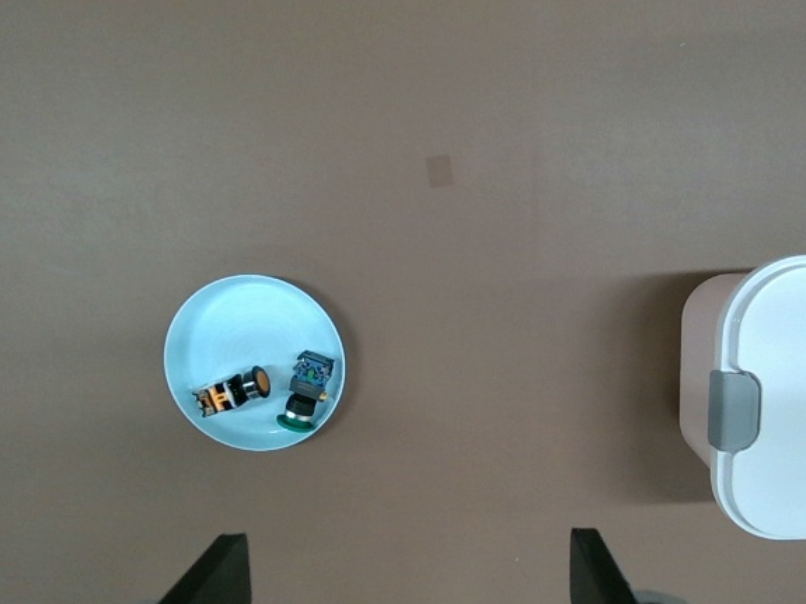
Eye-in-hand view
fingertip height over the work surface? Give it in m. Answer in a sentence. I'd estimate 0.406 m.
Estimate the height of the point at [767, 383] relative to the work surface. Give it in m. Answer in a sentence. It's 0.154 m up.
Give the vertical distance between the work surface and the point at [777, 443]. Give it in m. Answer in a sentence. Its height is 0.154 m.
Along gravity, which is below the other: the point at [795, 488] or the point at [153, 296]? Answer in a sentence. It's the point at [153, 296].
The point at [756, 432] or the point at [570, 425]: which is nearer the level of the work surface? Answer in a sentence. The point at [570, 425] is lower.
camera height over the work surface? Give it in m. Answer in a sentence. It's 0.558 m up.
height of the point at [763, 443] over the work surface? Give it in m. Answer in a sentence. Its height is 0.154 m.
